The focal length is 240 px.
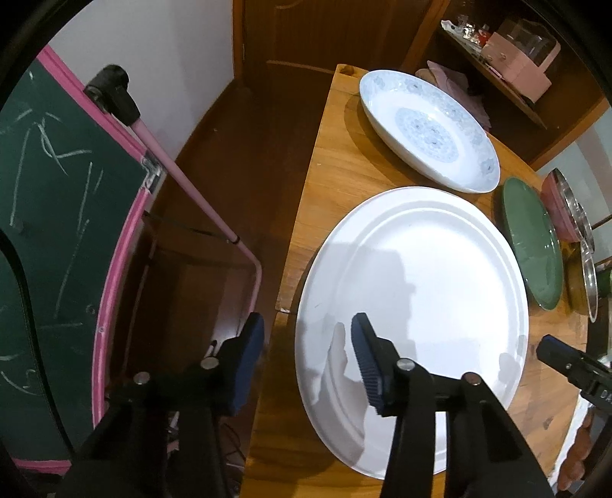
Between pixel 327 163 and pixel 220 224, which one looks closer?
pixel 327 163

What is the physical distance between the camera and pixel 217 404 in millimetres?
61

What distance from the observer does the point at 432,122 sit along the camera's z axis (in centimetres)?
21.4

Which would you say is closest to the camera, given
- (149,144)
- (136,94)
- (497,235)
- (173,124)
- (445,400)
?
(445,400)

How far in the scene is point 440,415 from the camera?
0.12m

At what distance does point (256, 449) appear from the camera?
0.11 m

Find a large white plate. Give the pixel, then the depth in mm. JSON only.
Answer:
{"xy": [413, 291], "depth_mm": 155}

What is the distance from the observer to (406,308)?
0.15 meters

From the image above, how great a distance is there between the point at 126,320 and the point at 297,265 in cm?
85.1

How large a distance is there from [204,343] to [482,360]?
0.79 meters

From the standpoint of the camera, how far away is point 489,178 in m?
0.18

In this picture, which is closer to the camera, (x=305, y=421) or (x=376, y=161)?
(x=305, y=421)

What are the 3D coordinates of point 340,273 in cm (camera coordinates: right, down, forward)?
(2.1, 0.8, 13.7)

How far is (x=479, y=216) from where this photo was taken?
0.17 meters

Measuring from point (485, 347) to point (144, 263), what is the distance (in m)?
0.97

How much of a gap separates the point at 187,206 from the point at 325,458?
94.2 cm

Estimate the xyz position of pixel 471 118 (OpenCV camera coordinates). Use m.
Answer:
(0.213, -0.180, 0.201)

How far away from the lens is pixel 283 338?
0.14 meters
